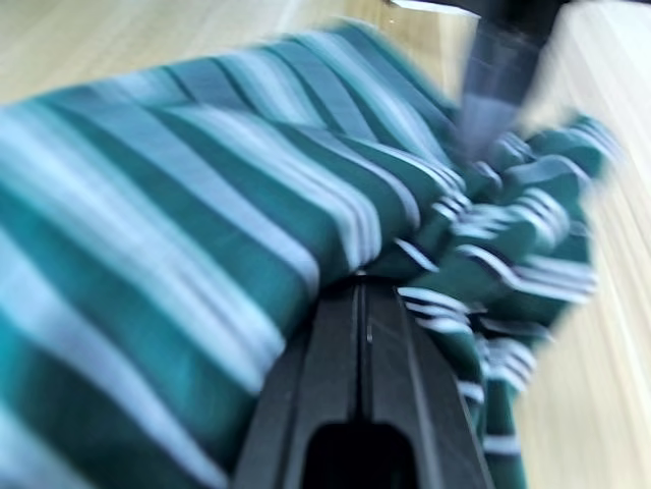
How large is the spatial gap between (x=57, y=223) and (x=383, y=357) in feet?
0.32

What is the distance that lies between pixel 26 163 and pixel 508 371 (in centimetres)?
15.5

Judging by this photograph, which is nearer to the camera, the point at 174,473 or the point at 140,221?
the point at 174,473

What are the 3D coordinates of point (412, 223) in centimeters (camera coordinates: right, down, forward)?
(2.4, -1.2, 9.4)

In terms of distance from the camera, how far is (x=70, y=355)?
0.247 ft

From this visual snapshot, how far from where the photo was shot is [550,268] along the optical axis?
94 millimetres

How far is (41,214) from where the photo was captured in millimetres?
88

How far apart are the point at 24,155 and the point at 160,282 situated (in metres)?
0.06

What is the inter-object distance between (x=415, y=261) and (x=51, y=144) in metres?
0.12

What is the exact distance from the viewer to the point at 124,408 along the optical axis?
72 mm

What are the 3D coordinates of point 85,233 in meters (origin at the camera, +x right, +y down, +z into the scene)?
(-0.071, -0.008, 0.088)

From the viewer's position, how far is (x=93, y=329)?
0.257 ft

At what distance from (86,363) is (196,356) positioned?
0.03m

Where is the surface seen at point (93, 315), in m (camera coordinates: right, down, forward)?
(-0.062, 0.014, 0.080)

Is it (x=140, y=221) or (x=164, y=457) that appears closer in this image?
(x=164, y=457)

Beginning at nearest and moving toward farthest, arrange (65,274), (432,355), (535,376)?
(432,355) → (65,274) → (535,376)

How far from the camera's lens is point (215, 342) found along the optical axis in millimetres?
76

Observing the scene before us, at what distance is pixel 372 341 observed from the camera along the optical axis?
0.06m

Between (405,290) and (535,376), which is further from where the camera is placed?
(535,376)

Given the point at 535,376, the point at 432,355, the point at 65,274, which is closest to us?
the point at 432,355

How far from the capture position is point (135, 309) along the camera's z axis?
81mm

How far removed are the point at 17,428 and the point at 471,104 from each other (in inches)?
6.70

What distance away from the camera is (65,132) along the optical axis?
0.10 meters
